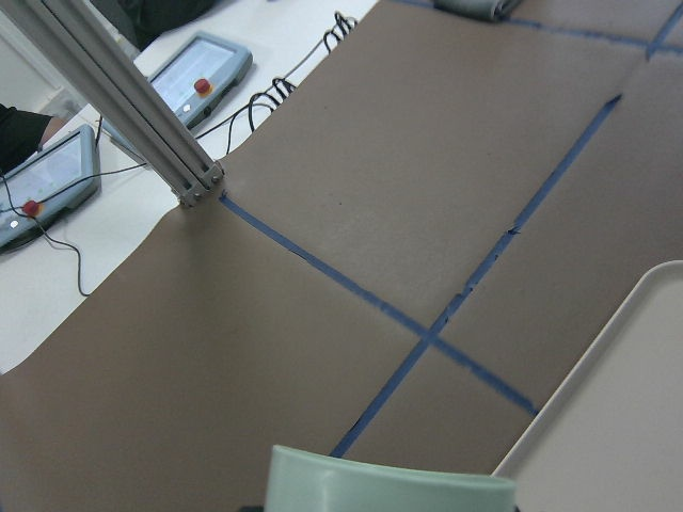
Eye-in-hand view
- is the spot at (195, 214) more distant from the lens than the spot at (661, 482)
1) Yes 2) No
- 1
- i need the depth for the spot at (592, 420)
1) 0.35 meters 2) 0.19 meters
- 1
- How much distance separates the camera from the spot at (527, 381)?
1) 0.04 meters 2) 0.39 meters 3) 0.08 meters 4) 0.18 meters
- 2
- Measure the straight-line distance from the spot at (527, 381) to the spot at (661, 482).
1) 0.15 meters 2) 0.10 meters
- 2
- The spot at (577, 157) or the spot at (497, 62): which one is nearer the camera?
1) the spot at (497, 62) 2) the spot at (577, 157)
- 2
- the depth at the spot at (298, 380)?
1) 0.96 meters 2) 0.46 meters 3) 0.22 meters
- 2
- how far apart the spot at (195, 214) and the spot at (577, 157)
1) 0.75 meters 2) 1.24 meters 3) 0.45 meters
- 3
